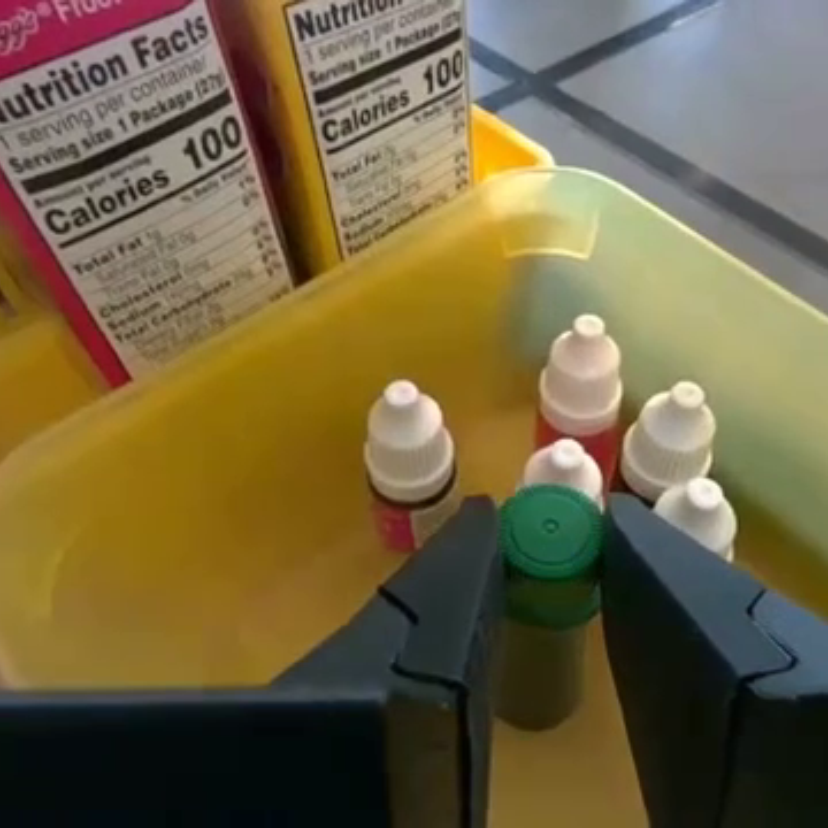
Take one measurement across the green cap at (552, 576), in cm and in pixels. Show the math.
True size ~ 2.0 cm
Edge pixels: (552, 486), (552, 626)
Size in pixels = 626 - 486 = 140 px
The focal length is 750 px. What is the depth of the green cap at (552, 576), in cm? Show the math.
Distance from the camera = focal length * true size / size in pixels = 750 * 2.0 / 140 = 10.7 cm
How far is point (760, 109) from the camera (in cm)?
180.4
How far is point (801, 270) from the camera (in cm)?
146.3
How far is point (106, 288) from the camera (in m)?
0.118
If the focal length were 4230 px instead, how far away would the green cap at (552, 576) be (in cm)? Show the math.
Distance from the camera = focal length * true size / size in pixels = 4230 * 2.0 / 140 = 60.4 cm
